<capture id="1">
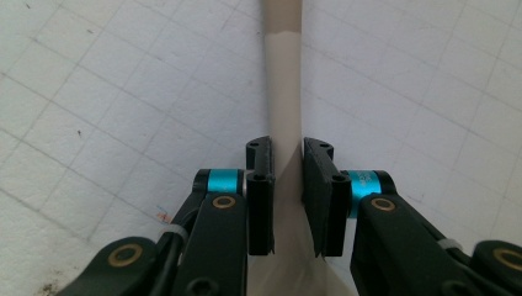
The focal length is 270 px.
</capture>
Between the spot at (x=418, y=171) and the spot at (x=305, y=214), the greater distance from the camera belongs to the spot at (x=418, y=171).
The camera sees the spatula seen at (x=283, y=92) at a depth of 104 mm.
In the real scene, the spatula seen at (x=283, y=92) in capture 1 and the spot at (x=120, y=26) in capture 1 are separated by 84 mm, point to point.
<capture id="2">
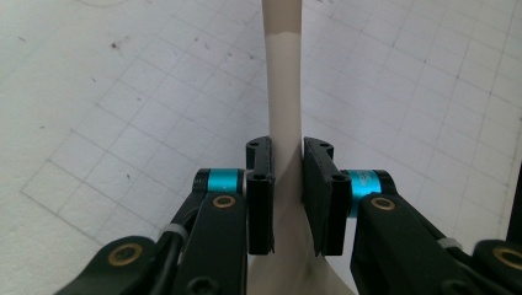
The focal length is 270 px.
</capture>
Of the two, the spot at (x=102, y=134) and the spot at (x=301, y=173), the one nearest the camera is the spot at (x=301, y=173).
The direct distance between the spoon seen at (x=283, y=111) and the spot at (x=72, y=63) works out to 152 mm.
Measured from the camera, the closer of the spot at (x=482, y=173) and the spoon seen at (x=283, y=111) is the spoon seen at (x=283, y=111).
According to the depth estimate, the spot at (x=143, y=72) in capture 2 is 167 mm from the camera.
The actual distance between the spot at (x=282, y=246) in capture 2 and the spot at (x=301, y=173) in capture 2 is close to 26 mm.
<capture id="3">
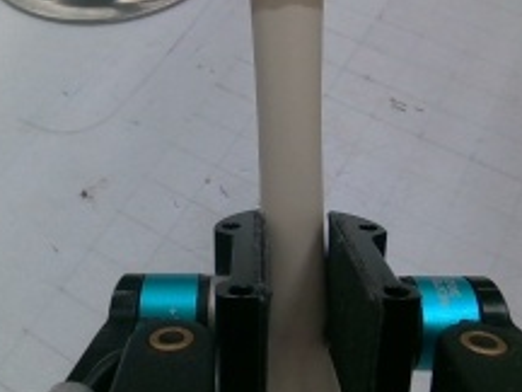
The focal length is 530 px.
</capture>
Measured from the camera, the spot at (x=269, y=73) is 97 mm away.
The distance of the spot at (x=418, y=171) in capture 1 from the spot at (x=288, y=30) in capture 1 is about 81 mm.
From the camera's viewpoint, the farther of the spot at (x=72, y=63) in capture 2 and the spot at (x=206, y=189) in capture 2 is the spot at (x=72, y=63) in capture 2.
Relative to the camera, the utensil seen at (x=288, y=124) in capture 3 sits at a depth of 95 mm.
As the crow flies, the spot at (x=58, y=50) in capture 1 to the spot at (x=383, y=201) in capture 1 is 145 mm.
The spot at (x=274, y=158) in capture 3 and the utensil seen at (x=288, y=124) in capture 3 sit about 7 mm from each other.
